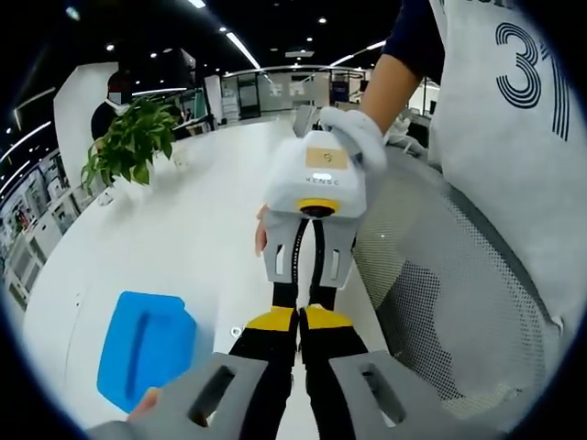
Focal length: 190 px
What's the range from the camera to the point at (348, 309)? 22.3 centimeters
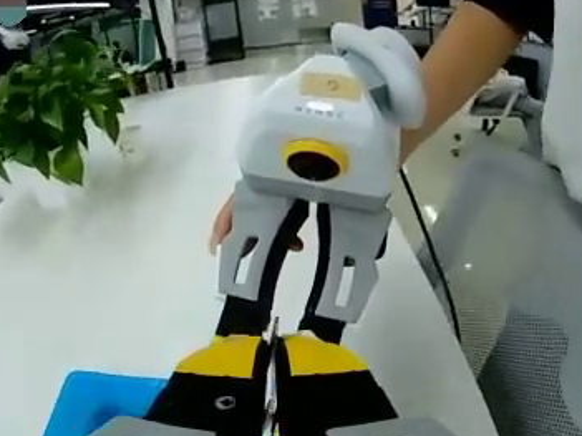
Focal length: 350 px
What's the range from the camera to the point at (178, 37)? 529.1 centimeters
